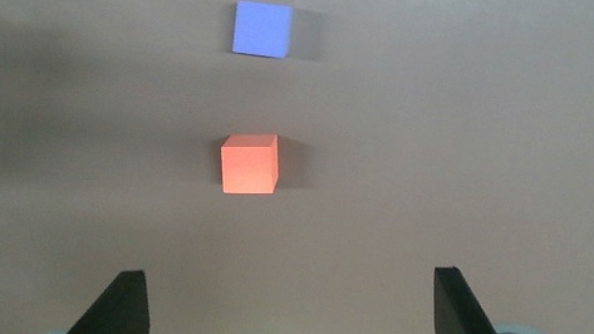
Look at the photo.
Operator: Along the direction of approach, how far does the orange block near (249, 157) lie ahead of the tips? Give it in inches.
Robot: ~16.9 inches
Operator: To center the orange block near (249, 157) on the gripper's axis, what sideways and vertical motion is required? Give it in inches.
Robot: left: 3.0 inches / down: 2.4 inches
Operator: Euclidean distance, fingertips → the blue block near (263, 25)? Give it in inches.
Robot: ~17.0 inches
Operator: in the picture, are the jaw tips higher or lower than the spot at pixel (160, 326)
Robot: higher
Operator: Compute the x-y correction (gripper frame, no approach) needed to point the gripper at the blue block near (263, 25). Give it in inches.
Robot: left: 2.2 inches / up: 3.9 inches
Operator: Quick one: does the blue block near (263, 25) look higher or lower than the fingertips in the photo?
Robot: higher
